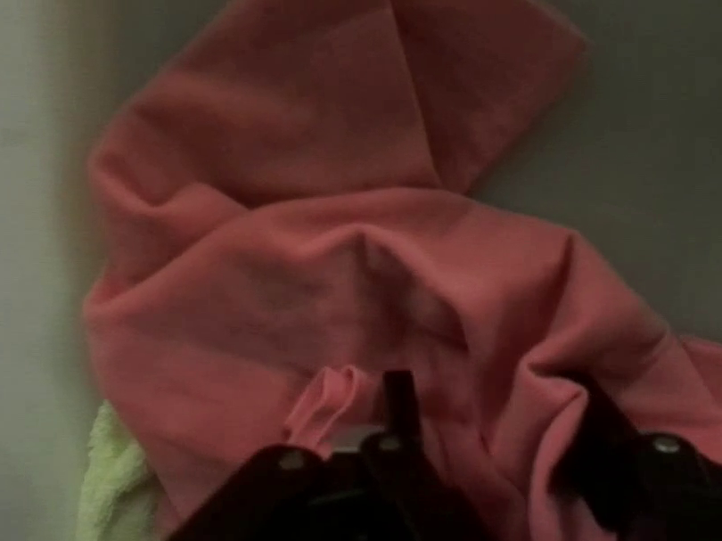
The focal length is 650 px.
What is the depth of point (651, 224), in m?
0.163
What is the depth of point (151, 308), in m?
0.159
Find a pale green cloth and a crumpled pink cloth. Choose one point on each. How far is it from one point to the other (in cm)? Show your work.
Pale green cloth: pixel (113, 507), depth ≈ 19.7 cm
Crumpled pink cloth: pixel (296, 277), depth ≈ 15.5 cm
Gap in the image plane ≈ 8.9 cm
Depth gap = 19.7 − 15.5 = 4.2 cm
Distance = √(gap in the image plane² + depth gap²) = √(8.9² + 4.2²) = 9.8 cm
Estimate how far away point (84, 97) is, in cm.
16.2
